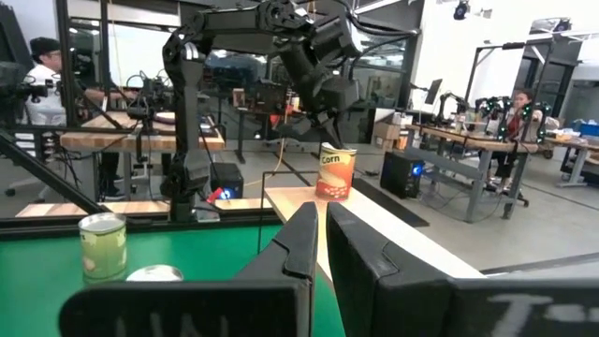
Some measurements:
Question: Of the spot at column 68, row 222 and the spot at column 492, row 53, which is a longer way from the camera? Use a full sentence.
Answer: Comparing the spot at column 68, row 222 with the spot at column 492, row 53, the object at greater depth is the spot at column 492, row 53.

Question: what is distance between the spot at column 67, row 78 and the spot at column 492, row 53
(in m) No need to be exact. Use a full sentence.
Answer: The actual distance between the spot at column 67, row 78 and the spot at column 492, row 53 is close to 4.2 meters.

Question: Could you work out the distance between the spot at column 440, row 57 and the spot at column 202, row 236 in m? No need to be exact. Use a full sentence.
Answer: A string stretched from the spot at column 440, row 57 to the spot at column 202, row 236 would measure 5.5 meters.

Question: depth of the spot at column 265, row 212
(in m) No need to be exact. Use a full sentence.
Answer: The spot at column 265, row 212 lies at roughly 0.8 meters from the camera.

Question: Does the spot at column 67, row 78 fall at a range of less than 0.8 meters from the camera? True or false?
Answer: false

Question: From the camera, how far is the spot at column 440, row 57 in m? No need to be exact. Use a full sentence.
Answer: In camera coordinates, the spot at column 440, row 57 has a depth of 5.1 meters.

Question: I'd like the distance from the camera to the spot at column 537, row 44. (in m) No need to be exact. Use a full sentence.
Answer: The distance from the camera to the spot at column 537, row 44 comes out to 3.4 meters.

